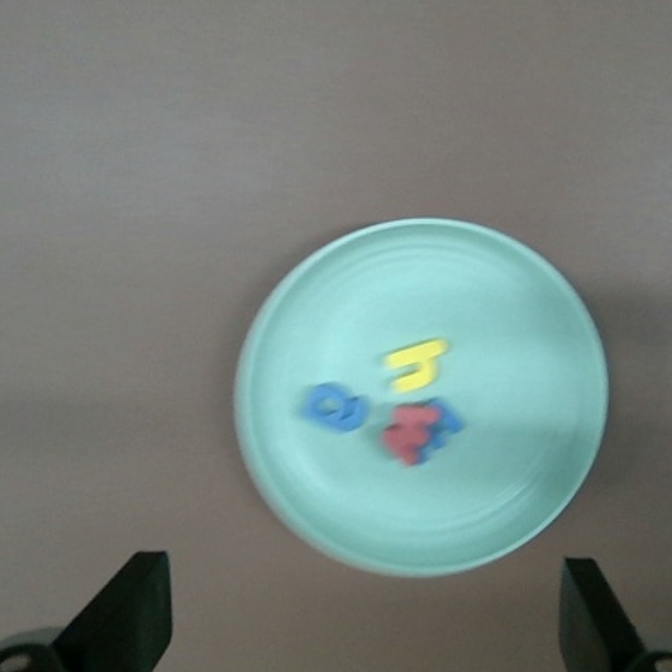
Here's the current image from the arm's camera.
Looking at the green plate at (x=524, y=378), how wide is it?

20.2 centimetres

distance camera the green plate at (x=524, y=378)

38.2 centimetres

